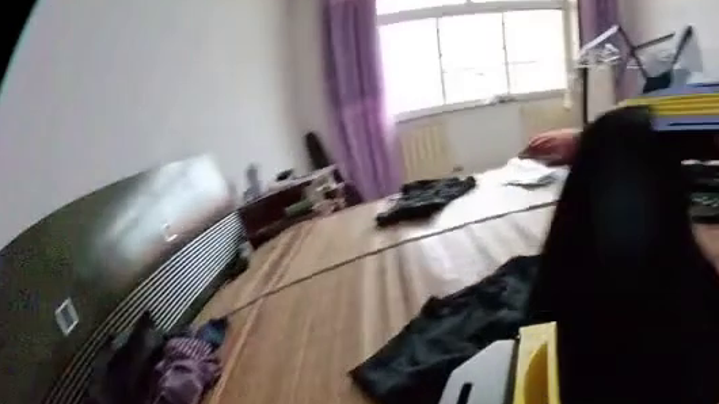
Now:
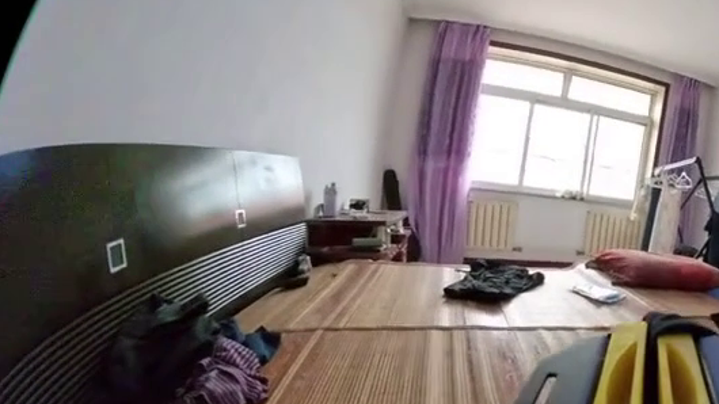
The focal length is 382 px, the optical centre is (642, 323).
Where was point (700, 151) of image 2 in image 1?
[624, 20]
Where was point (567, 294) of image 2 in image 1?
[501, 188]
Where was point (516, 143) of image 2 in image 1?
[430, 64]
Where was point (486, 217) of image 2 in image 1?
[418, 144]
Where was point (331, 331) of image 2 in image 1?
[272, 294]
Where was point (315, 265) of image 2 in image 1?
[256, 247]
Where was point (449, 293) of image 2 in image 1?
[381, 221]
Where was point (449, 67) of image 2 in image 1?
[341, 11]
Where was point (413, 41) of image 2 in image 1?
[297, 0]
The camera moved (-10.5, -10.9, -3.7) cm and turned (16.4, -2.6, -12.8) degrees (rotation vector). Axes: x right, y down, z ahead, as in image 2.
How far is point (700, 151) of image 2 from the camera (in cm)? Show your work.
Match in image 1: (624, 20)
Lens distortion: too large to triangulate
Estimated depth: about 511.3 cm
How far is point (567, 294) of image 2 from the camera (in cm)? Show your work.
Match in image 1: (501, 188)
Lens distortion: too large to triangulate
Estimated depth: about 169.8 cm
